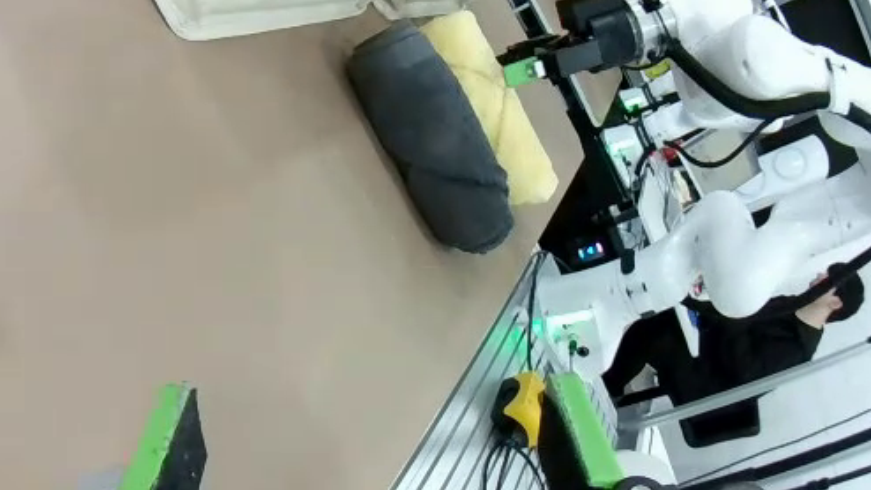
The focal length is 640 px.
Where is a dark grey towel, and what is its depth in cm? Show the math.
Position in the image: (411, 97)
Endpoints: (378, 35), (491, 247)
Size in the image = sqrt((491 - 378)^2 + (247 - 35)^2) = 240 px
Actual size: about 20.2 cm
Depth = focal length * actual size / size in the image = 640 * 20.2 / 240 = 53.9 cm
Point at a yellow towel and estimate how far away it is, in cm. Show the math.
Position in the image: (455, 34)
Endpoints: (446, 17), (541, 202)
Size in the image = sqrt((541 - 446)^2 + (202 - 17)^2) = 208 px
Actual size: about 22.0 cm
Depth = focal length * actual size / size in the image = 640 * 22.0 / 208 = 67.7 cm
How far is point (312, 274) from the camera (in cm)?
41.7
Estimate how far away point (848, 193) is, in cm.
71.2
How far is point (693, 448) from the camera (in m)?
2.458
